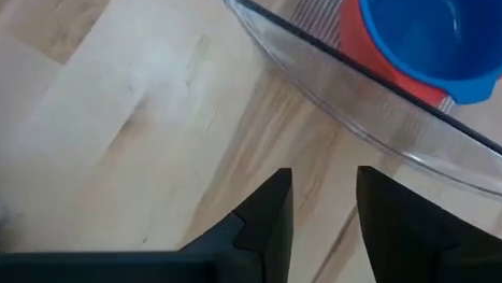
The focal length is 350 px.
Input: Operator check: the blue cup at (445, 4) left or right of TCP?
Output: right
Input: Need the left-right offset of the red cup at (359, 27) wrt the fingertips.
Output: right by 0.8in
Input: Given the gripper's current pointing direction, how far ahead of the fingertips is the red cup at (359, 27)?
Output: 2.7in
Input: How much approach distance remains between the fingertips and the blue cup at (445, 4)?
Output: 4.4in
